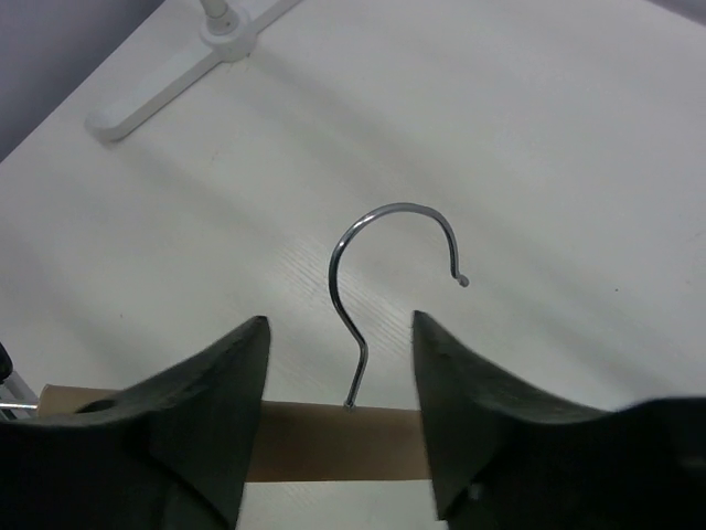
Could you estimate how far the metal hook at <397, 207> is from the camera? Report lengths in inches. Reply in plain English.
The estimated depth of the metal hook at <397, 207> from the camera is 16.4 in.
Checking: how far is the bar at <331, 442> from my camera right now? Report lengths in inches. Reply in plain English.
The camera is separated from the bar at <331, 442> by 5.7 in.
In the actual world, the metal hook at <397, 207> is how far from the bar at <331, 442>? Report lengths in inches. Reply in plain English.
The vector from the metal hook at <397, 207> to the bar at <331, 442> has a length of 11.8 in.
